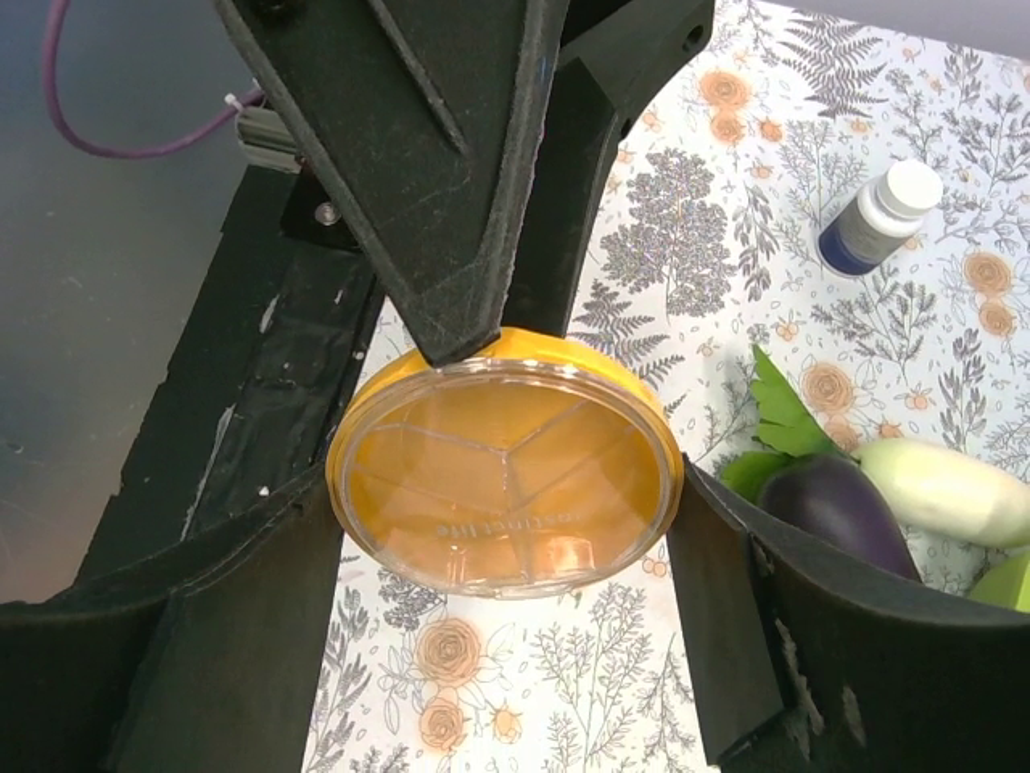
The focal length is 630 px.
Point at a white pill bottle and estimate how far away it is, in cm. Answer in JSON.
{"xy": [885, 213], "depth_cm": 43.4}
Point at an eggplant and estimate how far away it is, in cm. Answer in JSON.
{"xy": [821, 495], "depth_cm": 36.9}
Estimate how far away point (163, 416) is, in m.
0.431
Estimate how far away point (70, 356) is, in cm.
44.1
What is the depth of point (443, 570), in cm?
14.7
